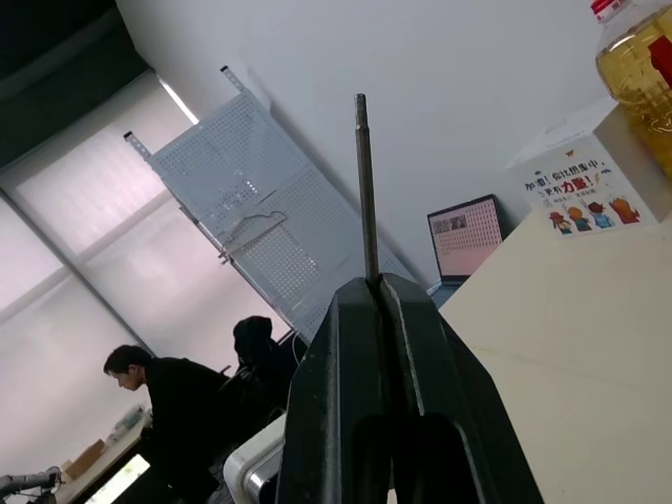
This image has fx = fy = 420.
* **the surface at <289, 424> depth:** 6.1 centimetres
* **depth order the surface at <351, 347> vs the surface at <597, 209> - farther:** the surface at <597, 209>
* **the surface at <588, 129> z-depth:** 51.5 centimetres
